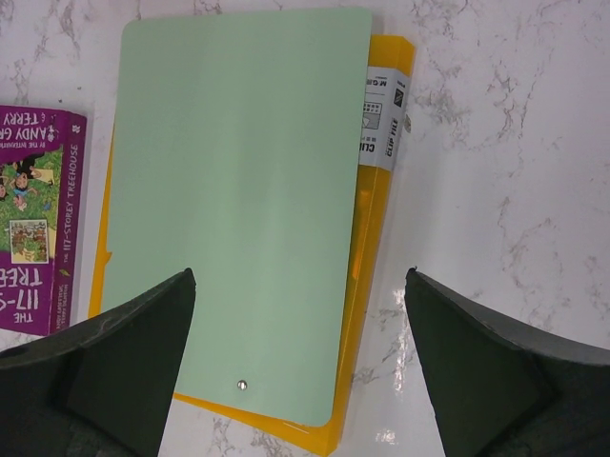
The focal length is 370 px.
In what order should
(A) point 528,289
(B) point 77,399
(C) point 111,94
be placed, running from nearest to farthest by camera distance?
(B) point 77,399 → (A) point 528,289 → (C) point 111,94

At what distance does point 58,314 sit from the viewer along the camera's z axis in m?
0.327

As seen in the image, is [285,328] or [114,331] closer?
[114,331]

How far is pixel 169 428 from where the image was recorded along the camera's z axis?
326 mm

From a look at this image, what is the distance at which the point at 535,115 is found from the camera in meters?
0.262

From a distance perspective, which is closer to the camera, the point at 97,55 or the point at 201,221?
the point at 201,221

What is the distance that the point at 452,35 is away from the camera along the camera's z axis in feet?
0.889

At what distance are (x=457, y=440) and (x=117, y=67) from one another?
0.365 m

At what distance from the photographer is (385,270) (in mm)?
285

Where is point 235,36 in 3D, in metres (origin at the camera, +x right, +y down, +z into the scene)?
(-0.053, -0.152, 0.293)

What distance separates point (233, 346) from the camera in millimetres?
293

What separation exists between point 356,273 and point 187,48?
9.00 inches

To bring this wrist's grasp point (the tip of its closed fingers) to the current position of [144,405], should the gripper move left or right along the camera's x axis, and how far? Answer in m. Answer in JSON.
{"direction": "left", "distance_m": 0.042}

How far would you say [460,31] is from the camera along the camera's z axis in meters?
0.270

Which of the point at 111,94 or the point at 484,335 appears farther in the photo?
the point at 111,94

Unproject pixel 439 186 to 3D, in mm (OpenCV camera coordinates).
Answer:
(101, -32, 276)

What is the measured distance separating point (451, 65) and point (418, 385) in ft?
0.791

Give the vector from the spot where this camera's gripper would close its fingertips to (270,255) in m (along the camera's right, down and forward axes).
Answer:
(-0.023, -0.001, 0.137)

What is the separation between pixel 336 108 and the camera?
0.885 ft

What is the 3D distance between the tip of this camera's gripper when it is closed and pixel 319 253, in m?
0.127

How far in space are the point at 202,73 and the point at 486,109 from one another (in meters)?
0.221

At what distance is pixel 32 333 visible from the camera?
32.2 cm

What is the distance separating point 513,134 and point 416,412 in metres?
0.219

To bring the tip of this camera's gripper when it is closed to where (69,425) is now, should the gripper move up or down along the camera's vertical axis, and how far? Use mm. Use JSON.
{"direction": "down", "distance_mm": 16}

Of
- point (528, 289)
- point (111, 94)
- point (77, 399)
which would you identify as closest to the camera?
point (77, 399)

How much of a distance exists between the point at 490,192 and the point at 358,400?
0.187m

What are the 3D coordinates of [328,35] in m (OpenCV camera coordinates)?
(0.018, -0.142, 0.271)
